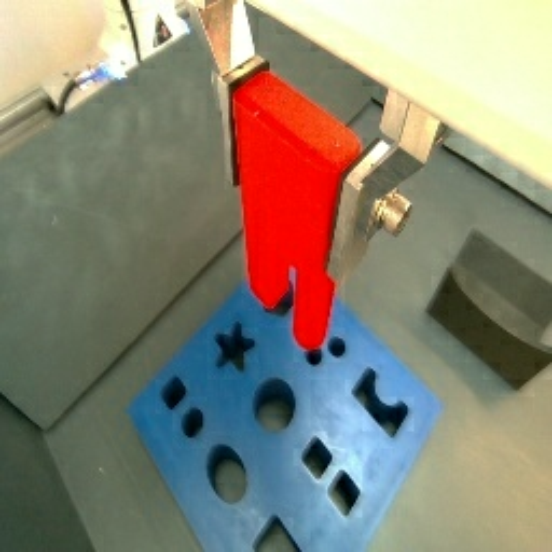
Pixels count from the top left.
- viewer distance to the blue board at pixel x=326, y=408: 343 mm.
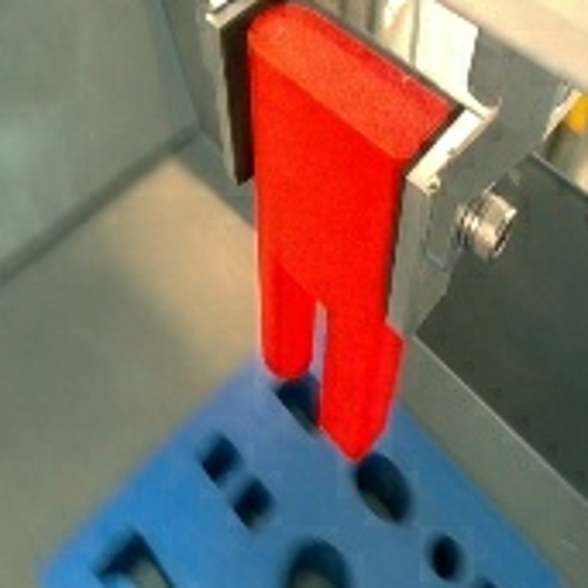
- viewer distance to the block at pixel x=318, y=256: 142 mm.
